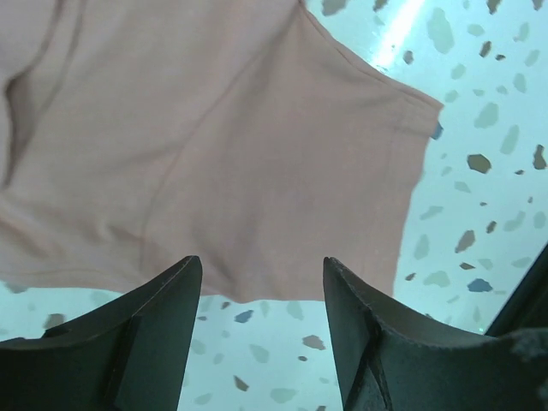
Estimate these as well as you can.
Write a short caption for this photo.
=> Two black gripper fingers reach toward a piece of fabric spread on a speckled surface.
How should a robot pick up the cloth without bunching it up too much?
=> Pinch it lightly at a corner or edge and lift it slowly.
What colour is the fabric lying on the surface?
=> The fabric is a brownish, dusty pink-taupe colour.
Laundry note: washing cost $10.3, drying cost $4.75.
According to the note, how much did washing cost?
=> $10.3
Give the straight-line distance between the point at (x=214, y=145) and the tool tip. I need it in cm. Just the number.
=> 11.1
